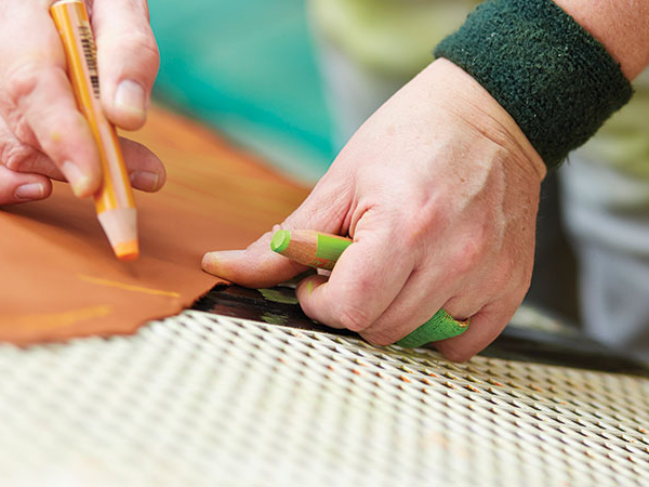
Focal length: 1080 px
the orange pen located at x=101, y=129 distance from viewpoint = 39.8 cm
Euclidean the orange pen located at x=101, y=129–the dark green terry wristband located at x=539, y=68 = 18.2 cm
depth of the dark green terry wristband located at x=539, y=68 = 44.7 cm
